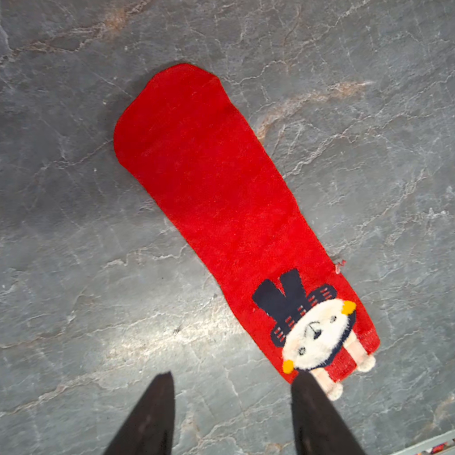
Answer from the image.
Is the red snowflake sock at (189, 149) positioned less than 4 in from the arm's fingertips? no
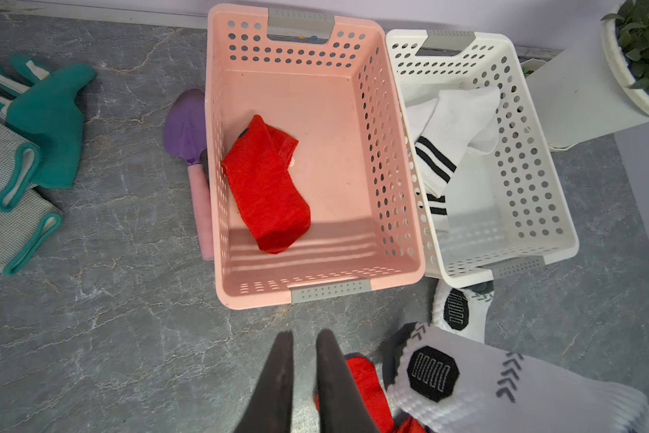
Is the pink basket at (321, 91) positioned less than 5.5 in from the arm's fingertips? no
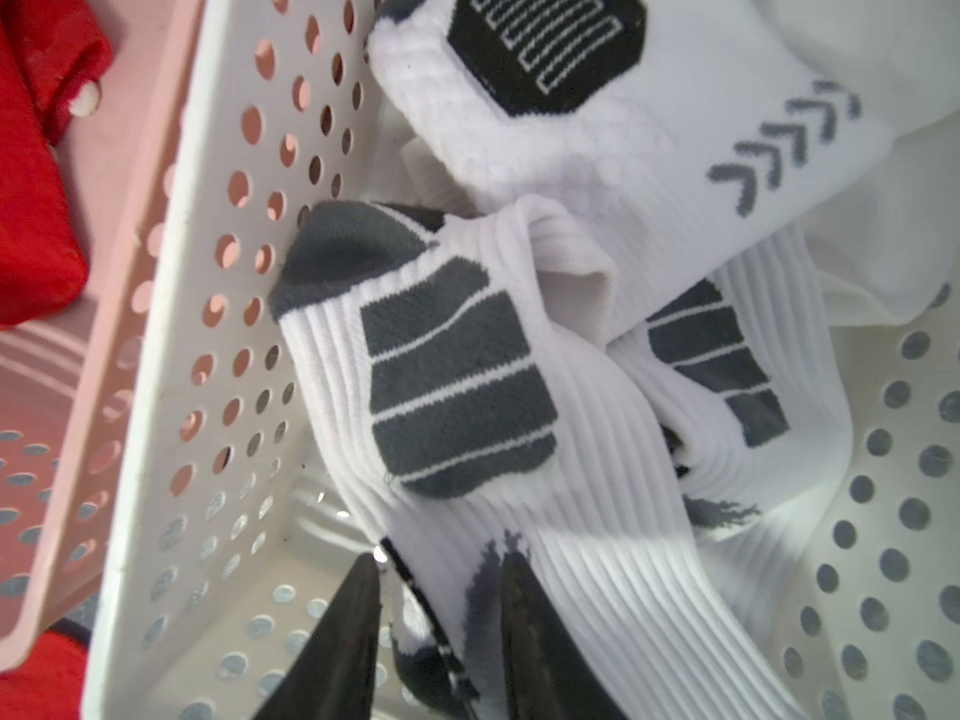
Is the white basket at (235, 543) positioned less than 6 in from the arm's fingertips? yes
